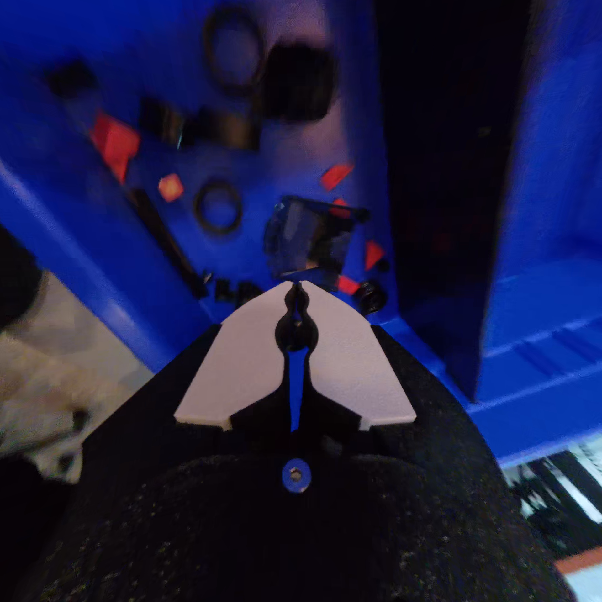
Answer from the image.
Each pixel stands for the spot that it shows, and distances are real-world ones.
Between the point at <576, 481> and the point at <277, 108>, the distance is 150.5cm.
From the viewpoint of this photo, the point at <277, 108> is 10.2cm away.
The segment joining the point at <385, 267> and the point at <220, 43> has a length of 13.5cm.
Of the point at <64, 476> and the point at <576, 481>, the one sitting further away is the point at <64, 476>.
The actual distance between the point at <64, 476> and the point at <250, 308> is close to 190.2cm.
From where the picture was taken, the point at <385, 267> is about 16.5cm away.
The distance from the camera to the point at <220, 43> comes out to 9.9cm.
